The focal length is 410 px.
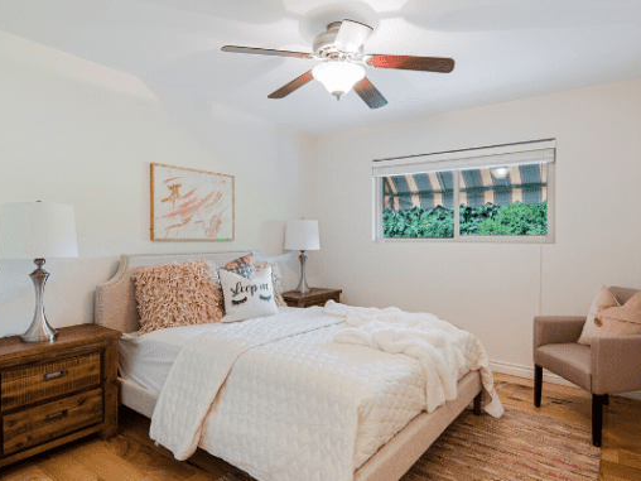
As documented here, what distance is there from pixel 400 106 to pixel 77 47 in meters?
2.44

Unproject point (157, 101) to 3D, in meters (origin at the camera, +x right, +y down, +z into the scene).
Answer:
(-1.27, -1.09, 3.30)

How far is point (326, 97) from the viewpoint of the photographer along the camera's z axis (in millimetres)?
3448

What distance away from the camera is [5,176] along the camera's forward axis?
8.41 feet

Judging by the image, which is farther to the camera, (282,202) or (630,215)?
(282,202)

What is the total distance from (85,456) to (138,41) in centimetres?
244

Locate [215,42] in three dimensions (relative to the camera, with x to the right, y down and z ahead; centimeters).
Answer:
(-63, -120, 253)

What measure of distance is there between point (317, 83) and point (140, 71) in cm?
128

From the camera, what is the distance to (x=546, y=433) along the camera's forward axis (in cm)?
244

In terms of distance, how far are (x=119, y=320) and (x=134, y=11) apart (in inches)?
76.2

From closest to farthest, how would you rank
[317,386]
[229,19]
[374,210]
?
1. [317,386]
2. [229,19]
3. [374,210]

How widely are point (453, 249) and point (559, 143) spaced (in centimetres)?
125

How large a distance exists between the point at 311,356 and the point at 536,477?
1.30 meters

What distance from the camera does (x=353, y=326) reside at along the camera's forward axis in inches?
106

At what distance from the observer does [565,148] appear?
3.23 meters

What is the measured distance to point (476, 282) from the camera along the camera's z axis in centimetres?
366

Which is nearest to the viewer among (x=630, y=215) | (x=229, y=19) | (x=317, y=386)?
(x=317, y=386)

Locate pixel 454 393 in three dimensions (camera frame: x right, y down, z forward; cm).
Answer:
(72, 81, 214)

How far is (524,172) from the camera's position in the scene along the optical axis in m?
3.55

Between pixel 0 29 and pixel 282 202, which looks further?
pixel 282 202

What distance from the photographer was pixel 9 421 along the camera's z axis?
2.18 metres

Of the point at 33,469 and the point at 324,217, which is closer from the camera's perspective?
the point at 33,469

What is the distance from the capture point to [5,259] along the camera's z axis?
247 cm
